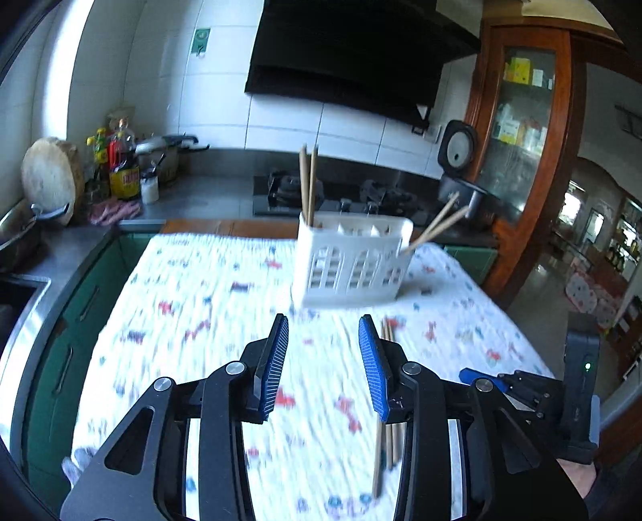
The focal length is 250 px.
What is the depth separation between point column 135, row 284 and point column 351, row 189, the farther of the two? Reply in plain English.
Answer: I'd say 76.1 cm.
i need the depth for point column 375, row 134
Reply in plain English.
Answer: Approximately 111.2 cm.
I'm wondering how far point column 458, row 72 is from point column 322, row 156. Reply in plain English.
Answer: 98.8 cm
